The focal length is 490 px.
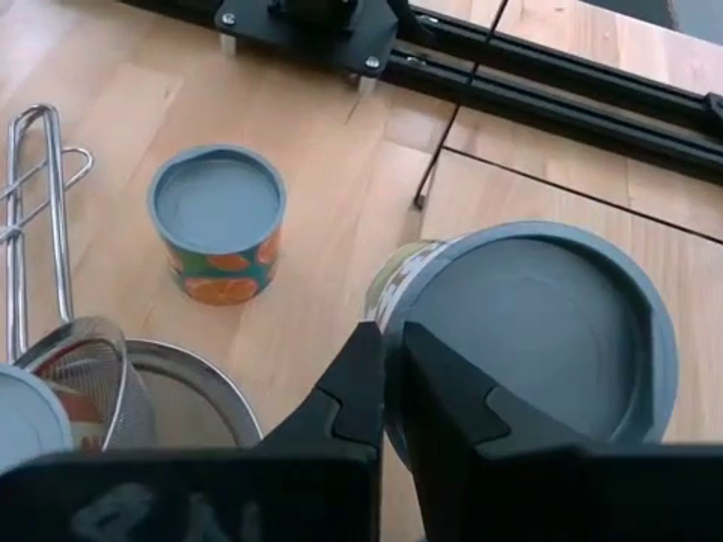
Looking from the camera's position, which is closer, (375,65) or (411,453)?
(411,453)

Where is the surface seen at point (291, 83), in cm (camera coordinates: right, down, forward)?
(-5.1, -13.5, 35.1)

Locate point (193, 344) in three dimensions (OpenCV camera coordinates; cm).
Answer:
(-8.7, 3.8, 25.1)

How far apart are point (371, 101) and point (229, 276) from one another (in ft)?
0.612

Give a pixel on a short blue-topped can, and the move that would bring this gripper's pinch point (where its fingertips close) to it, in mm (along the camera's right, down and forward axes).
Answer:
[217, 223], offset (-75, -41, 117)

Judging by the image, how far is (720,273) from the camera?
284mm

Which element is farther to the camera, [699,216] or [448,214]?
[699,216]

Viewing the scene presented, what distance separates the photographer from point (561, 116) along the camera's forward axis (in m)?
0.360

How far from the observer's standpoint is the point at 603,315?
0.115m

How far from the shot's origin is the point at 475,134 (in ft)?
1.170

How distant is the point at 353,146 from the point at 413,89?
0.077m

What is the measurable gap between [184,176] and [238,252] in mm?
51

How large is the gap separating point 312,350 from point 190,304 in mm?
70

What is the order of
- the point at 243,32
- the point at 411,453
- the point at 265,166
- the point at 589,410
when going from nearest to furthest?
the point at 411,453, the point at 589,410, the point at 265,166, the point at 243,32

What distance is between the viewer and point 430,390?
3.05 inches

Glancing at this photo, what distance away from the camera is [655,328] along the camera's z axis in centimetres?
11.3

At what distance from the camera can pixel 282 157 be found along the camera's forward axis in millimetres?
318

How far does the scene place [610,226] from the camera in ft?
0.930
